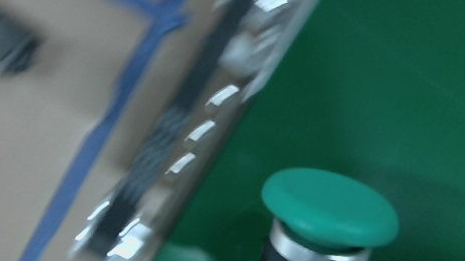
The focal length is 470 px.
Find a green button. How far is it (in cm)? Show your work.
Pixel: (326, 207)
Opposite edges: (263, 188), (396, 232)
Apparent span = √((396 - 263)² + (232 - 188)²) = 140 px
Actual span ≈ 3.9 cm
Distance from the camera = focal length · actual span / apparent span = 470 · 3.9 / 140 = 13.1 cm
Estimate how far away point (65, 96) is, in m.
0.23
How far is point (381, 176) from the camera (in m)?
0.17
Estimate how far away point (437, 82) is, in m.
0.17
